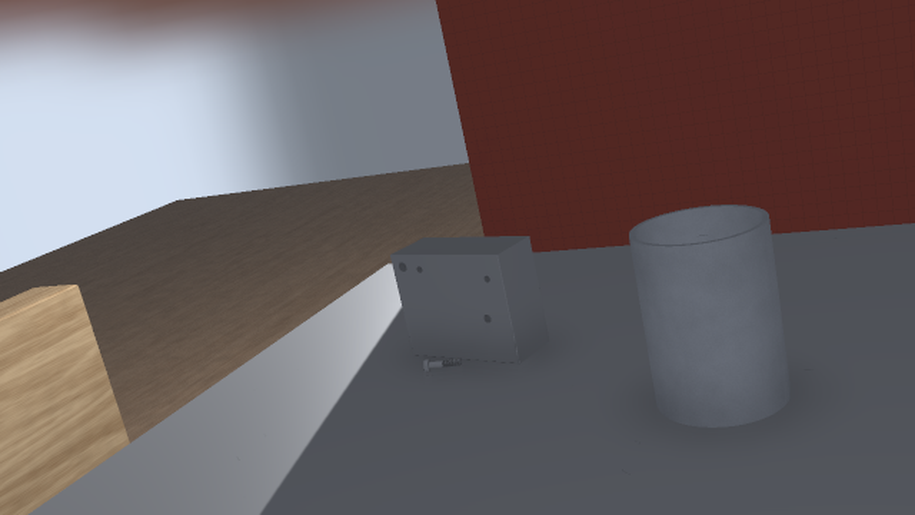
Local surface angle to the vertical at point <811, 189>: 0°
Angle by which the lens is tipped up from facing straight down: 75°
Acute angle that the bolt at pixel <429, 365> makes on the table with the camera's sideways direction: 11°
